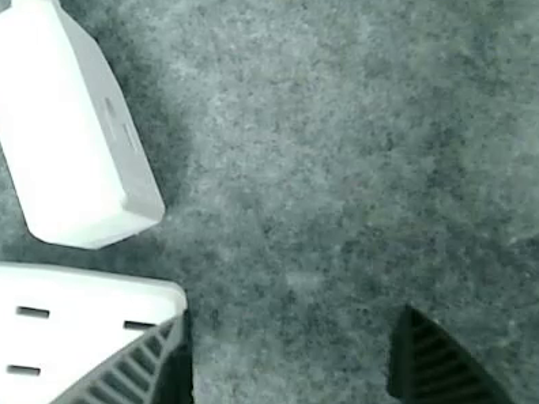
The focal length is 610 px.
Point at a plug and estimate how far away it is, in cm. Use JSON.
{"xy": [85, 184], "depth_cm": 11.9}
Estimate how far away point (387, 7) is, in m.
0.150
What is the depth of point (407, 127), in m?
0.149
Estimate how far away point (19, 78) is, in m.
0.123
